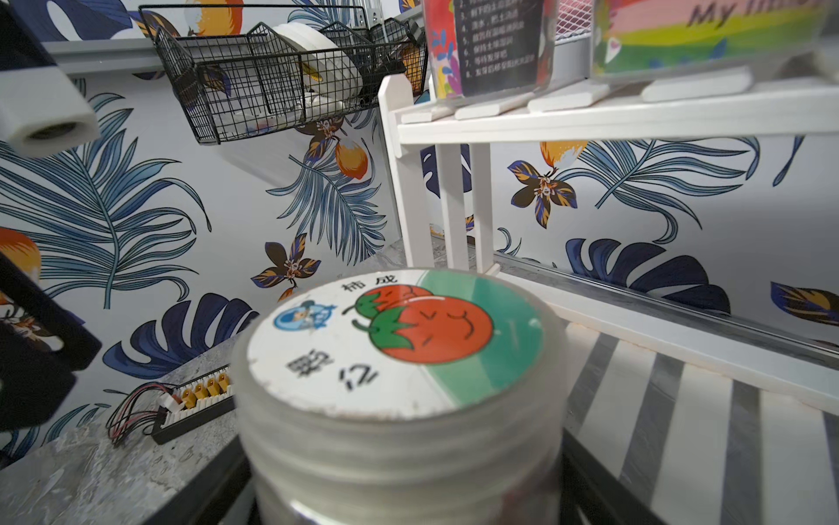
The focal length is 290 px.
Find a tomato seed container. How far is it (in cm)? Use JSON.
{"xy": [490, 40], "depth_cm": 11.8}
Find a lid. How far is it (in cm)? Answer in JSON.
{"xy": [403, 343], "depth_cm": 7.0}
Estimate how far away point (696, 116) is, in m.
0.076
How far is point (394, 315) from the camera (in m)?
0.081
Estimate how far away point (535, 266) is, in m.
0.524
